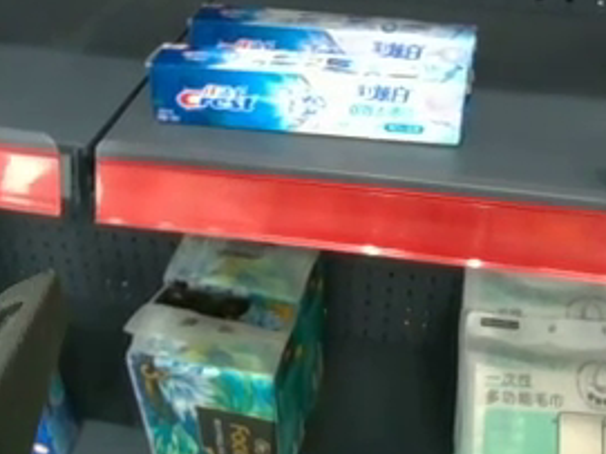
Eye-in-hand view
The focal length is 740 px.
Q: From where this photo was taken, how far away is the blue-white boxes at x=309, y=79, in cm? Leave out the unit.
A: 44.6
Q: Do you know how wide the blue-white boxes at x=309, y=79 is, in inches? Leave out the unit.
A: 1.9
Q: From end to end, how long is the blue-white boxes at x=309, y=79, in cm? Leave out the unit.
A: 19.5
